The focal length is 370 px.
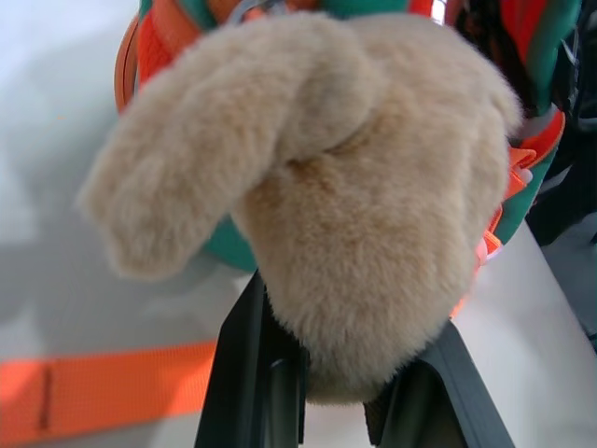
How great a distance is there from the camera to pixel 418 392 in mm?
60

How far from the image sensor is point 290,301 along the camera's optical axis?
0.058 metres

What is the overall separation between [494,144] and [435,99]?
0.044ft

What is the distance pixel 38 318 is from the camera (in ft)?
0.452

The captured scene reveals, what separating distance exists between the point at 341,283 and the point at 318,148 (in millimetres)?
21

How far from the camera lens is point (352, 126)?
0.058 m

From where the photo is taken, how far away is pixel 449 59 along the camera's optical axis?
65 mm

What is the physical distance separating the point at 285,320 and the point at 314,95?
35mm

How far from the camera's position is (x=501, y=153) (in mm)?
64

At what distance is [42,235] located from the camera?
153 millimetres

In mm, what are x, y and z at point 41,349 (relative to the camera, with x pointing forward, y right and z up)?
(133, -94, -46)

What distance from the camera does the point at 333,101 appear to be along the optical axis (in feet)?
0.181

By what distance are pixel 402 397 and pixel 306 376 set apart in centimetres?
1.7

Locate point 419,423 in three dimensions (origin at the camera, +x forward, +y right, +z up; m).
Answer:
(0.062, 0.021, -0.034)

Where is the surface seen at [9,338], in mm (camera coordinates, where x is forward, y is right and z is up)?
(131, -104, -41)

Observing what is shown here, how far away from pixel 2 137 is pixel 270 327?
183mm

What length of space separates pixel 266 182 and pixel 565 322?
0.320m

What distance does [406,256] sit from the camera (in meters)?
0.057
